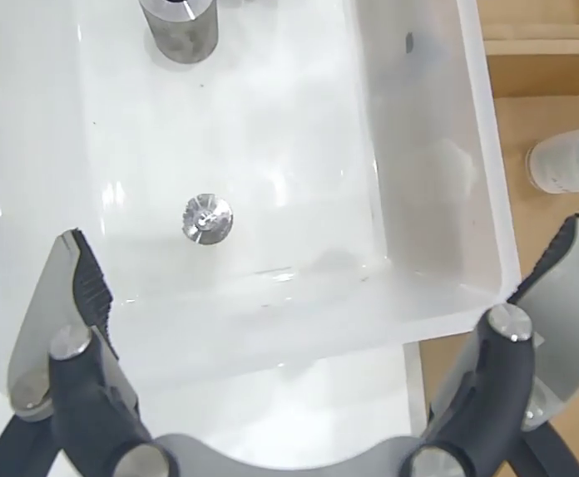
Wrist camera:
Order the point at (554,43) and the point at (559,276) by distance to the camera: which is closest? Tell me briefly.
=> The point at (559,276).
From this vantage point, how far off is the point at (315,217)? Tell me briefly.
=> 24.2 centimetres or so.
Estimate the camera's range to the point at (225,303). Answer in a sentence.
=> It's roughly 23.3 centimetres from the lens.
